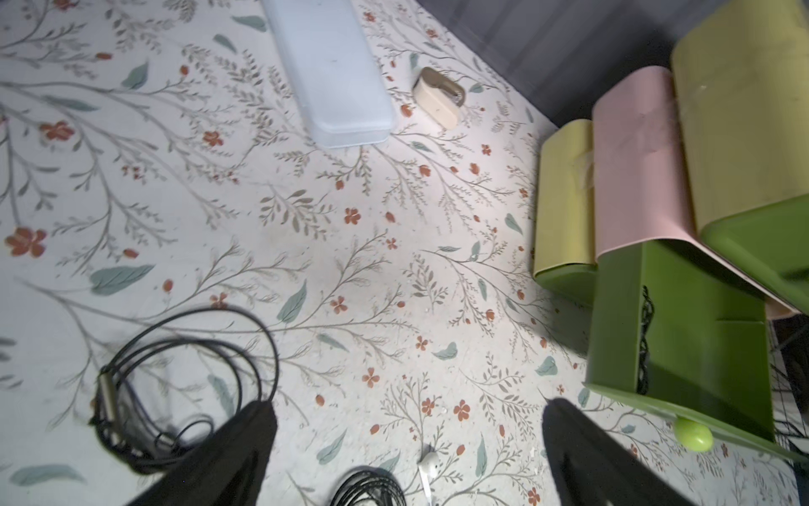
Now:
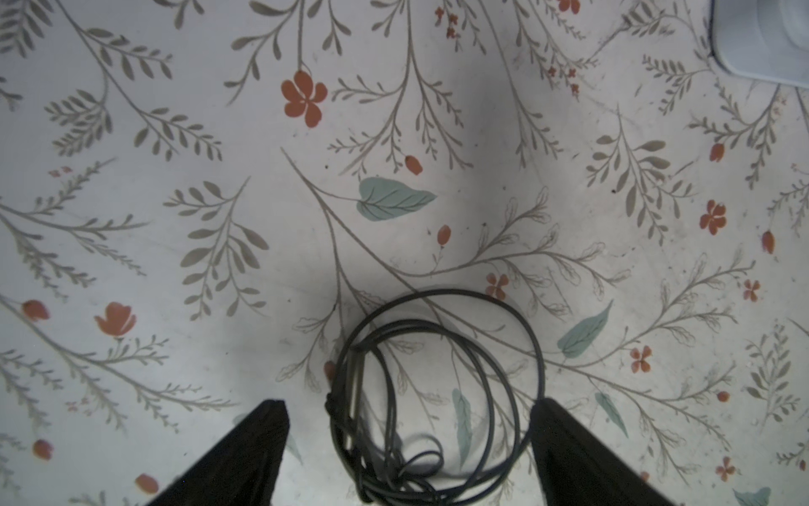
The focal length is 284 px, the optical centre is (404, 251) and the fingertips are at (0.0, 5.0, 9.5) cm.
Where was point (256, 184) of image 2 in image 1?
out of view
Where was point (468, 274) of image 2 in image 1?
[194, 301]
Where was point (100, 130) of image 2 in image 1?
out of view
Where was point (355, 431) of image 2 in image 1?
[124, 433]
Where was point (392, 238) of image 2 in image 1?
[126, 300]
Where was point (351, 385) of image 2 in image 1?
[113, 407]
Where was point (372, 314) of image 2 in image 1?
[119, 353]
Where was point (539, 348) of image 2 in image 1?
[264, 325]
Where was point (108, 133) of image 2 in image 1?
out of view
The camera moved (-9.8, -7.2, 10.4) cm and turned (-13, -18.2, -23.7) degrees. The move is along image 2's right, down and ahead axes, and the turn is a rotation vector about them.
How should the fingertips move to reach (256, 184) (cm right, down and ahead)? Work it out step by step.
In image 1: out of view, so can't triangulate
Depth by eye ≈ 10.9 cm
Right of the camera ≈ -5.7 cm
Down from the camera ≈ -2.4 cm
From the fingertips = (right, down, depth) − fingertips = (-5.7, -2.4, 10.9) − (0.0, 5.0, 9.5) = (-5.7, -7.4, 1.4) cm
Between the fingers? no
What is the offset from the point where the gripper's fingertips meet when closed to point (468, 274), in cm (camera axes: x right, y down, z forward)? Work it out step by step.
In image 1: (194, 301)
Lens distortion: small
With the camera's turn undone = (194, 301) rotated by (13, 18.2, 23.7) degrees = (317, 175)
Shift in x = 317 − 468 = -151 px
Pixels from centre = 317 − 404 = -87 px
Depth = (focal length × move right − pixels from centre × move ahead) ÷ shift = (284 × (-9.8) − (-87) × 10.4) ÷ (-151) = (-2783.2 − (-904.8)) ÷ (-151) = -1878.4 ÷ (-151) = 12.4 cm
Right of the camera = (x − centre x) × depth ÷ focal length = (468 − 404) × 12.4 ÷ 284 = 2.8 cm
Down from the camera = (y − centre y) × depth ÷ focal length = (274 − 251) × 12.4 ÷ 284 = 1.0 cm
From the fingertips = (right, down, depth) − fingertips = (2.8, 1.0, 12.4) − (0.0, 5.0, 9.5) = (2.8, -4.0, 2.9) cm
Between the fingers? no
